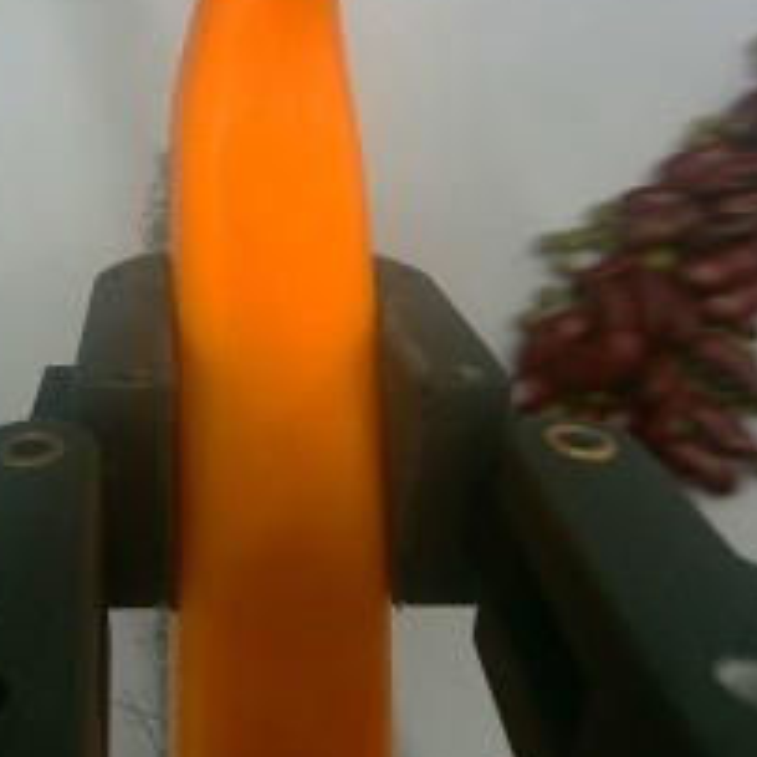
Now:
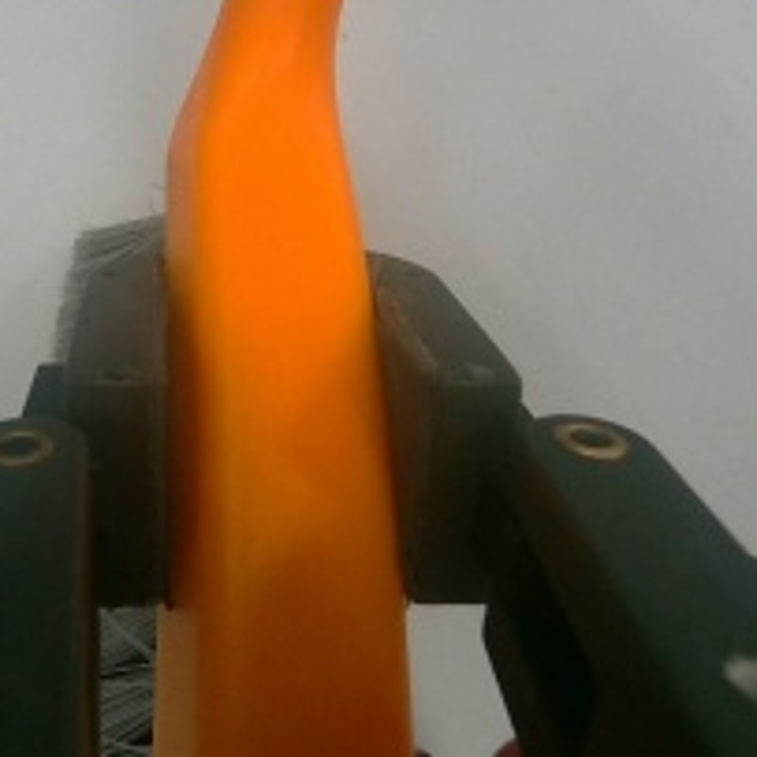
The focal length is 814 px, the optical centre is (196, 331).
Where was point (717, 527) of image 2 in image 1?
on the gripper
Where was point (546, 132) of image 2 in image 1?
out of view
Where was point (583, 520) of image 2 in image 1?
on the gripper
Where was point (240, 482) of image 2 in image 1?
moved
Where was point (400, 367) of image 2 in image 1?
on the gripper
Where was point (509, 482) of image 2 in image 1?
on the gripper
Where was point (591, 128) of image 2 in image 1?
out of view
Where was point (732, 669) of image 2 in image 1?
on the gripper
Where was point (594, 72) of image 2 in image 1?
out of view
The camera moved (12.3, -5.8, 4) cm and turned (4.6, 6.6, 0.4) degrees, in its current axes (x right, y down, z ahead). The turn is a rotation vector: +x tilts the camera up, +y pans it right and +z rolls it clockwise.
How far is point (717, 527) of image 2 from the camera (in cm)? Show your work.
Same point in image 1: it moves with the camera, so can't triangulate
Depth ≈ 6.1 cm
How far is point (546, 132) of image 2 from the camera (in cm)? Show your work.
Same point in image 1: out of view, so can't triangulate
Depth ≈ 17.0 cm
